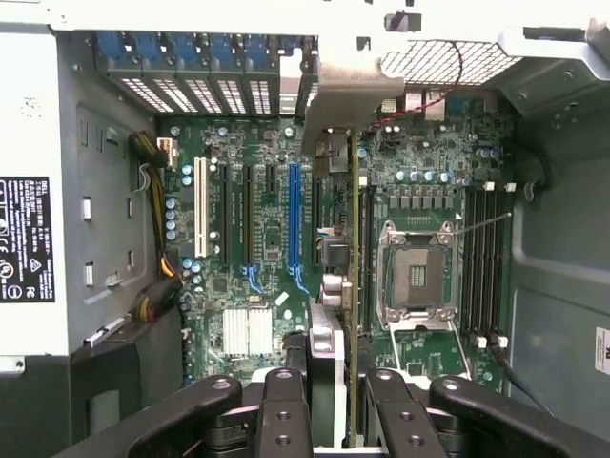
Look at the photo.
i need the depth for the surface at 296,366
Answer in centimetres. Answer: Roughly 12.0 centimetres.
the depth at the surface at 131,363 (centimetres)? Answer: Maybe 22.8 centimetres.
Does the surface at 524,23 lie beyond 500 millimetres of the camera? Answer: no
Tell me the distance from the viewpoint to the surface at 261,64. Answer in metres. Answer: Maybe 0.226 metres.
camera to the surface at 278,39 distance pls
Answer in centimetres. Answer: Its depth is about 22.1 centimetres.
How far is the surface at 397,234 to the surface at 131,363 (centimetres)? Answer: I'd say 23.8 centimetres.
